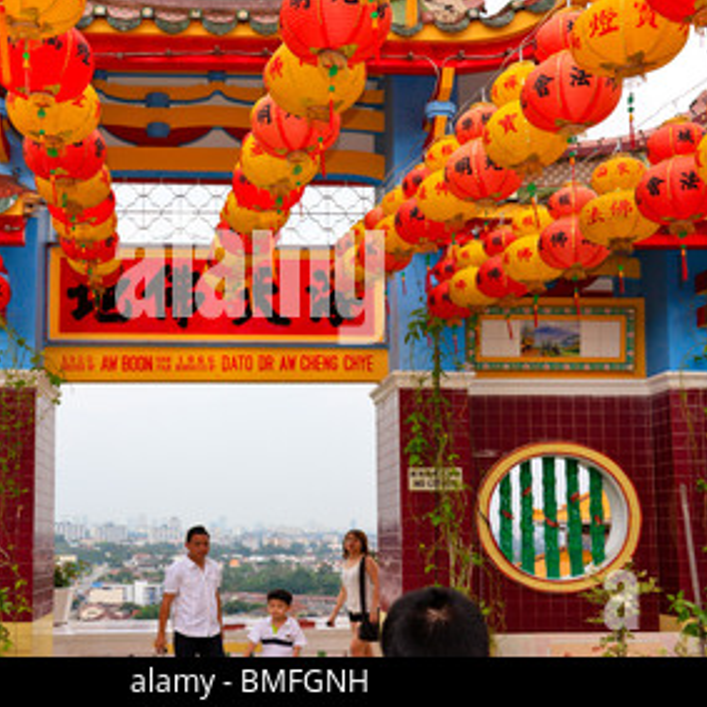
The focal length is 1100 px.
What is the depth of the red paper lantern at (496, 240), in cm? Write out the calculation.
Opposite edges: (483, 249), (513, 231)
Physical size ~ 25.8 cm
Apparent size = sqrt((513 - 483)**2 + (249 - 231)**2) = 35 px
Distance from the camera = focal length * physical size / apparent size = 1100 * 25.8 / 35 = 810.9 cm
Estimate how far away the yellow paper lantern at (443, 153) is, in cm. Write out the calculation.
Opposite edges: (453, 135), (427, 169)
Physical size ~ 25.4 cm
Apparent size = sqrt((453 - 427)**2 + (169 - 135)**2) = 43 px
Distance from the camera = focal length * physical size / apparent size = 1100 * 25.4 / 43 = 649.8 cm
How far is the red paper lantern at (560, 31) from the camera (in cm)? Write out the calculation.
Opposite edges: (581, 10), (537, 62)
Physical size ~ 31.8 cm
Apparent size = sqrt((581 - 537)**2 + (62 - 10)**2) = 68 px
Distance from the camera = focal length * physical size / apparent size = 1100 * 31.8 / 68 = 514.4 cm
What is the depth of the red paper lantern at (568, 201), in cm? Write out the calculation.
Opposite edges: (549, 196), (595, 196)
Physical size ~ 29.0 cm
Apparent size = 595 - 549 = 46 px
Distance from the camera = focal length * physical size / apparent size = 1100 * 29.0 / 46 = 693.5 cm
